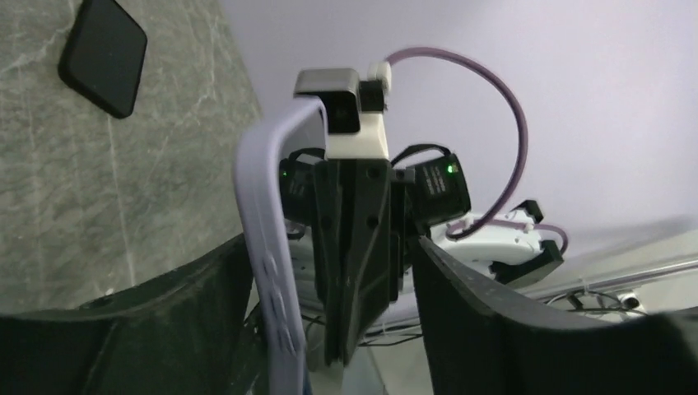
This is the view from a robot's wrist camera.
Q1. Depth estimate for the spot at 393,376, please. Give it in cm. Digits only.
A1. 105.5

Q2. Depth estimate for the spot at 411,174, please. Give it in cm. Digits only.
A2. 24.4

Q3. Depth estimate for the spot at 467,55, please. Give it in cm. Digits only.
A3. 71.2

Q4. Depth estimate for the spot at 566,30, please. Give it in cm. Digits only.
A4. 67.9

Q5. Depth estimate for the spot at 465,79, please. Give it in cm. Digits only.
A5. 72.1

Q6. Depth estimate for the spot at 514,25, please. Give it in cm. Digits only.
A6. 68.4

